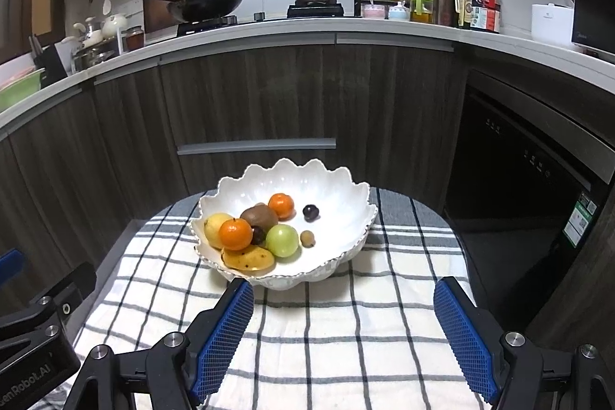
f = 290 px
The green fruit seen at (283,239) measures 48 mm across.
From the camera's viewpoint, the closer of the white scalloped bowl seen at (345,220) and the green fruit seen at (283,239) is the green fruit.
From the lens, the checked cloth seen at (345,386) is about 268 mm away.
